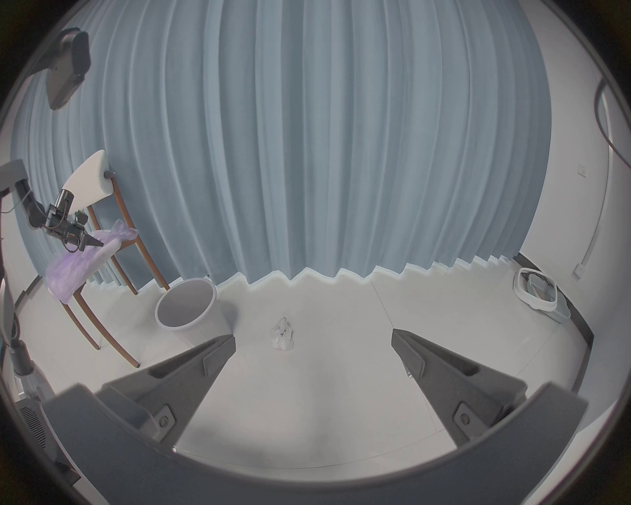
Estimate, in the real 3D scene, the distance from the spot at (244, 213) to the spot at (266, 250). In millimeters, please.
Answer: 221 mm
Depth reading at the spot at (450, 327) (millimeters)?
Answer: 551 mm
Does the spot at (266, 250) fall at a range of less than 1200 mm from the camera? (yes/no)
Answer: yes
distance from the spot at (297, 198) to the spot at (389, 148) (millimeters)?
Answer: 396 mm
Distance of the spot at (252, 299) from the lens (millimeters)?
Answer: 754 mm
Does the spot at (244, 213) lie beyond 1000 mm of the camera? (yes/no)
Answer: no
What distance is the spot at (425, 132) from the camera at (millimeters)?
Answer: 482 mm
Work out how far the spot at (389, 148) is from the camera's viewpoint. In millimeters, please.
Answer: 528 mm
